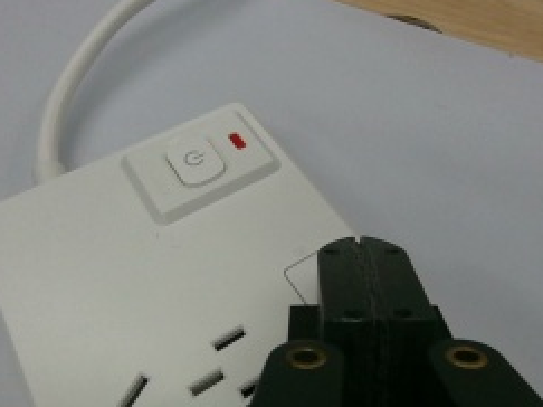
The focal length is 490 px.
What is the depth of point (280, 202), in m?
0.132
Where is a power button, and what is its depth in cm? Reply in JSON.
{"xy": [197, 164], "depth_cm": 13.5}
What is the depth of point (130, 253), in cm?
12.3
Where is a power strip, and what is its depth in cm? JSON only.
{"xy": [150, 264], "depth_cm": 12.1}
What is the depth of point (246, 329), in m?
0.112
